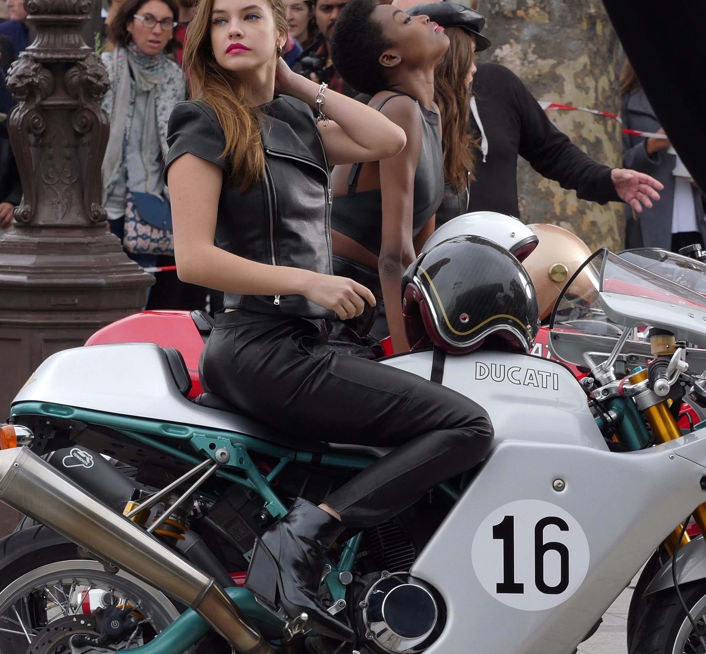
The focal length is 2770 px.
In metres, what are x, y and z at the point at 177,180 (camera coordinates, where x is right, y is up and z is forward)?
(-0.39, 0.33, 6.18)

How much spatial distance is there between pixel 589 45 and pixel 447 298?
397 inches

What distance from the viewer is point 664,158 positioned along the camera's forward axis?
1506cm

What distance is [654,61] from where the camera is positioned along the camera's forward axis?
11.2 feet

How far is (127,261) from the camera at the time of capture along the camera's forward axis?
405 inches

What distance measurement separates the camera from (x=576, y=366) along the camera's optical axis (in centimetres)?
749

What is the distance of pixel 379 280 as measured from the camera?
8.11 m

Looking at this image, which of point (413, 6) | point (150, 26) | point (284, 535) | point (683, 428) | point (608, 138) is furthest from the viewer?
point (608, 138)

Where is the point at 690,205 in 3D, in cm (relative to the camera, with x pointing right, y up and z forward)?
(182, 65, 1489)

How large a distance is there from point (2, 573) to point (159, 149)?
7.68 metres

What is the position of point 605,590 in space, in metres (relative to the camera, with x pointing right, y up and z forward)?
(0.58, -0.60, 6.32)

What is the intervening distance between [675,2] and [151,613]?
339 cm

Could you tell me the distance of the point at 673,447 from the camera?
248 inches

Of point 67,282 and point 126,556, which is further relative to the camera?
point 67,282

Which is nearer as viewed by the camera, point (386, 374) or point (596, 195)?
point (386, 374)

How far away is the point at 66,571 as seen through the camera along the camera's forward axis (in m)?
6.34

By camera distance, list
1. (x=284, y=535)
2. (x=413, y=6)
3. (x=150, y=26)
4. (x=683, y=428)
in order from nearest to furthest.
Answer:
(x=284, y=535), (x=683, y=428), (x=413, y=6), (x=150, y=26)

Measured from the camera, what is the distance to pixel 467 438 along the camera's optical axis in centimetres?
610

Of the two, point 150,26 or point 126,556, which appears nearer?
point 126,556

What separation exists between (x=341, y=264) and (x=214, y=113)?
1.85 metres

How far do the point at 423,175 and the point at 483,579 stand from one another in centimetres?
198

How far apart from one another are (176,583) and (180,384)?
2.08 ft

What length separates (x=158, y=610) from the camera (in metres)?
6.41
